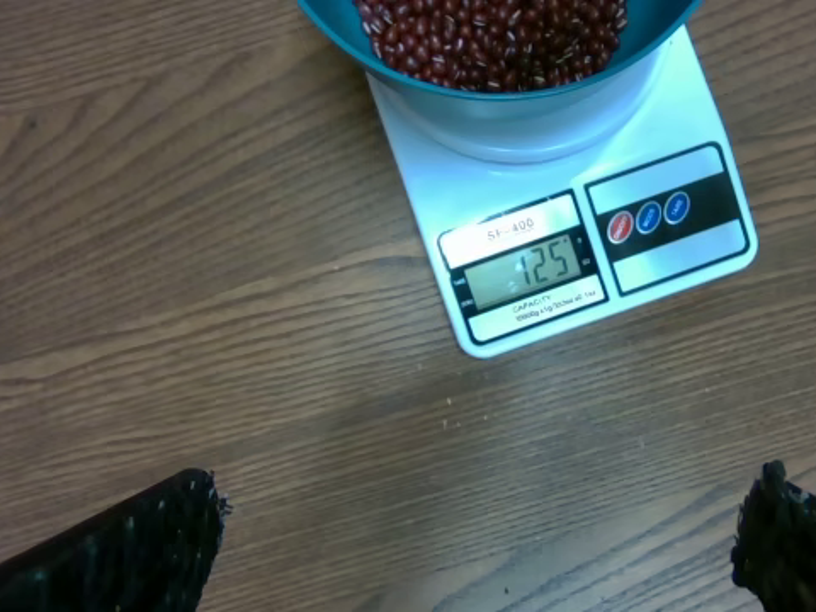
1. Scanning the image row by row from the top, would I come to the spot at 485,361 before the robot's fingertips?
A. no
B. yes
B
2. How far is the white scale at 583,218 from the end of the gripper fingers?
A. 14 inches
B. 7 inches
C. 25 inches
B
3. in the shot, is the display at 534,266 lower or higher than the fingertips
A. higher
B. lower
A
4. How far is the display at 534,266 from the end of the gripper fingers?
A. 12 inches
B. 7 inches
B
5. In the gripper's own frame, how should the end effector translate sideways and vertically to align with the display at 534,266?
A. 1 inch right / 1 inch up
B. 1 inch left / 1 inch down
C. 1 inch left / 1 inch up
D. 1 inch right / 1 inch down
D
